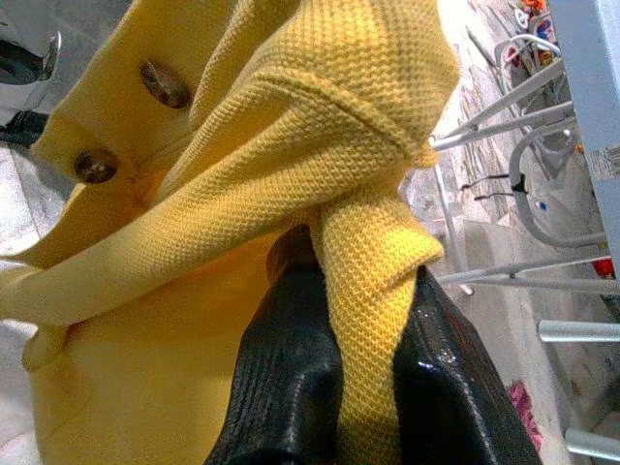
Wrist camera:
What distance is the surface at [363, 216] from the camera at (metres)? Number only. 0.061
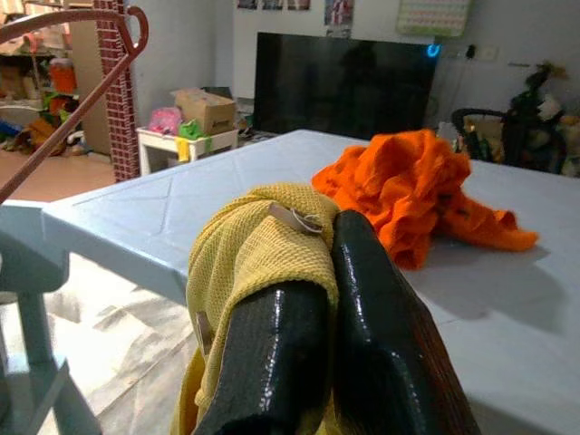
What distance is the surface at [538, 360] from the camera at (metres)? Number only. 0.292
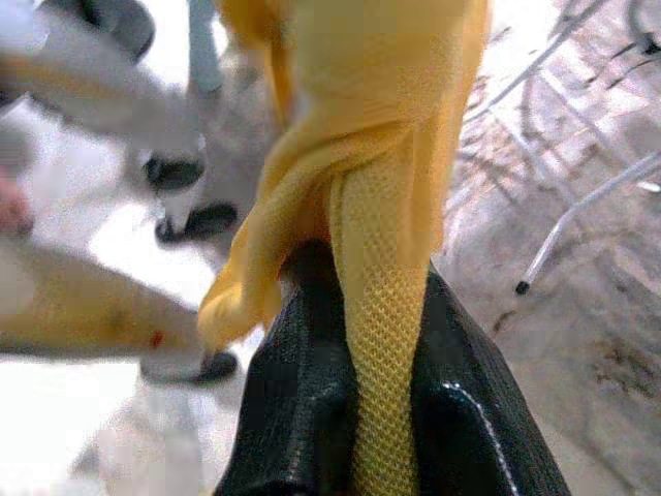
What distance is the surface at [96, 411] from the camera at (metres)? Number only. 0.820
